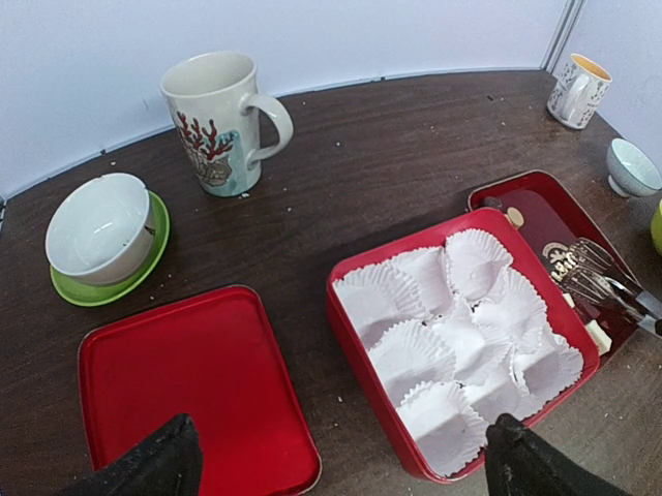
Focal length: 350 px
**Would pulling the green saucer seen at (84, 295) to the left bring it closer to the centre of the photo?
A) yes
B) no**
B

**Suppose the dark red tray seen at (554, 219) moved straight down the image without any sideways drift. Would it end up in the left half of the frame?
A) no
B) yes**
A

